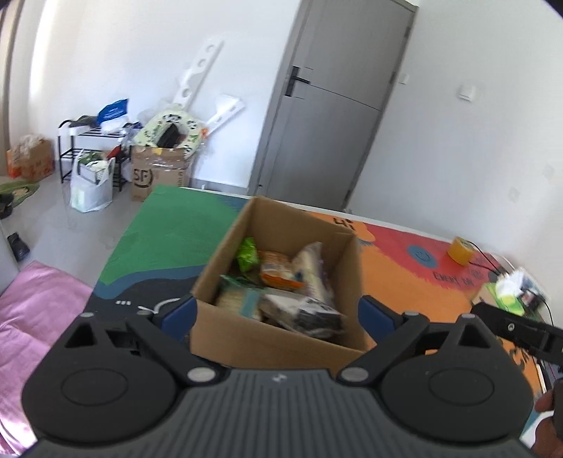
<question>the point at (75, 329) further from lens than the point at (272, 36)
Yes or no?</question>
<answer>No.</answer>
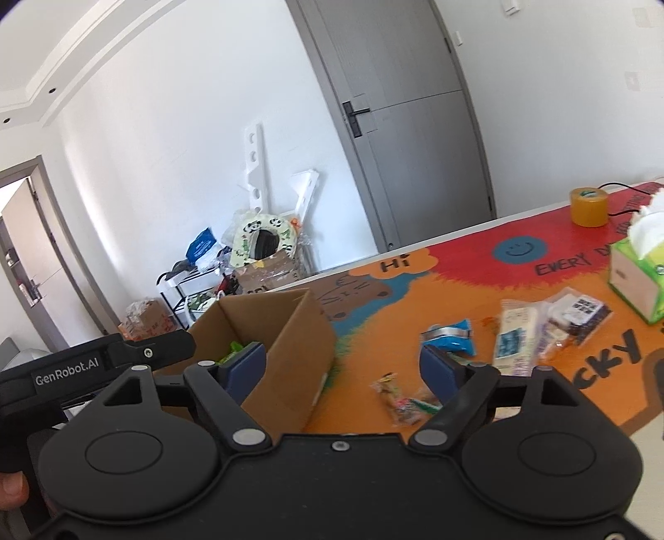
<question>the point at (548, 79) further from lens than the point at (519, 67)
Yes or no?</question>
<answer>No.</answer>
